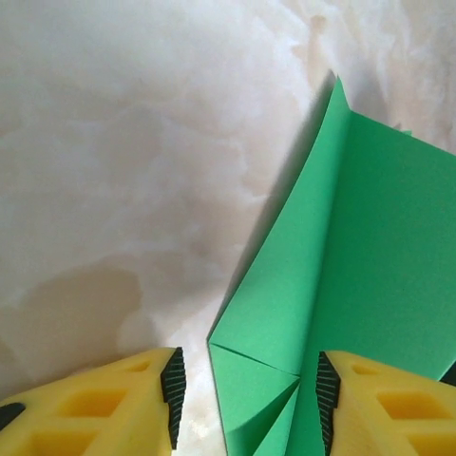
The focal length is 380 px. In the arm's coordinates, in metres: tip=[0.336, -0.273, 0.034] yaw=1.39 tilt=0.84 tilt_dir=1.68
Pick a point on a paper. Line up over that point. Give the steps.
Paper: at (397, 244)
Where the gripper would land: (201, 340)
Offset right in the picture ≈ 0.064 m
Offset up in the picture ≈ 0.021 m
Picture right, in the arm's axes = (cos(yaw), sin(yaw)) = (cos(1.39), sin(1.39)) = (0.180, 0.984)
Picture up, in the arm's axes = (-sin(yaw), cos(yaw)) = (-0.984, 0.180)
Move = offset right * picture right + offset up * picture up = 0.064 * (0.180, 0.984) + 0.021 * (-0.984, 0.180) = (-0.009, 0.067) m
Target = tip + move = (0.336, -0.273) + (-0.009, 0.067) = (0.327, -0.206) m
Length of the move = sqrt((-0.009)^2 + 0.067^2) = 0.068 m
Lined up before moving (within 0.02 m)? 0.068 >= 0.02, so no
